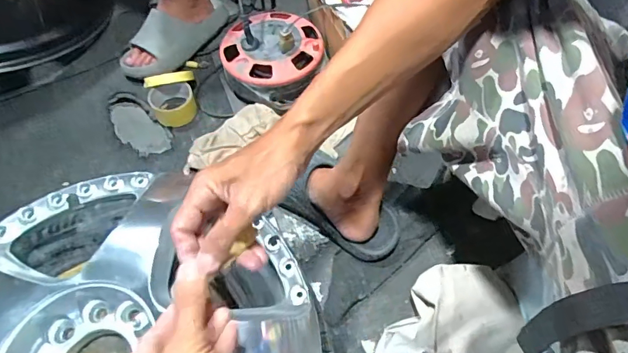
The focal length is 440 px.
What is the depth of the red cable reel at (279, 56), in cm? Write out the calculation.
Edge pixels: (220, 60), (327, 60)
Physical span ≈ 21.7 cm
Apparent span = 327 - 220 = 107 px
Depth = focal length × physical span / apparent span = 440 × 21.7 / 107 = 89.2 cm
